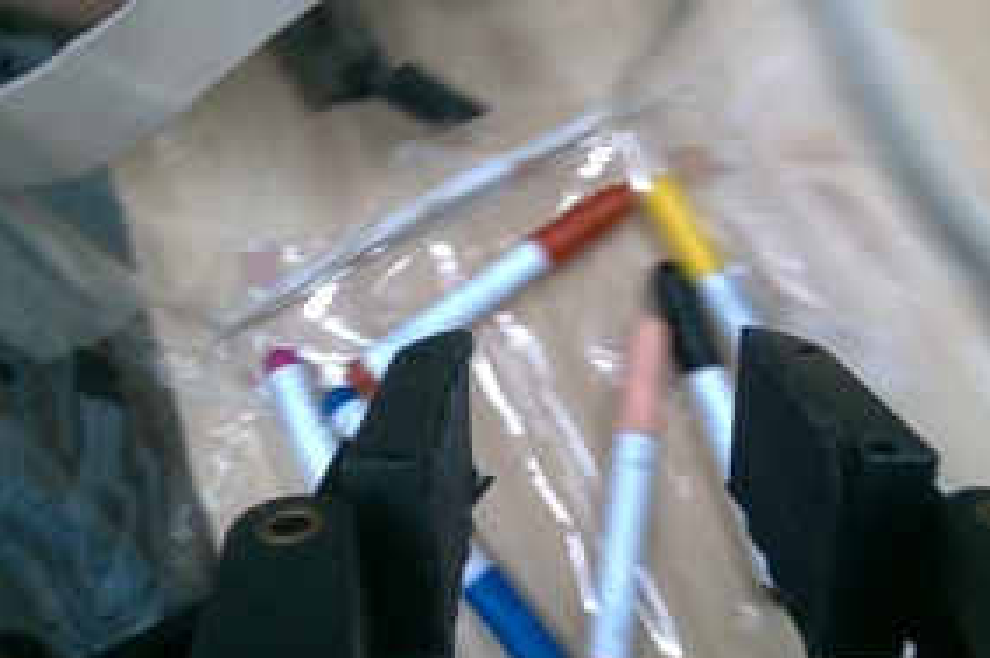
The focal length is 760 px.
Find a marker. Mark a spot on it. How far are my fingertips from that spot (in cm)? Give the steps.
Where the fingertips would meet: pixel (601, 380), depth ≈ 11.2 cm
Marker: pixel (596, 215), depth ≈ 30.5 cm
Ahead = object depth - fingertip depth = 30.5 - 11.2 = 19.3 cm
Right of the fingertips ≈ 1.3 cm
Down from the fingertips ≈ -5.5 cm
Distance = √(ahead² + right² + down²) = √(19.3² + 1.3² + (-5.5)²) = 20.1 cm
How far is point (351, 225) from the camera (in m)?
0.321
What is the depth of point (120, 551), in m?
0.335
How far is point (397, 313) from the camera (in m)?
0.311
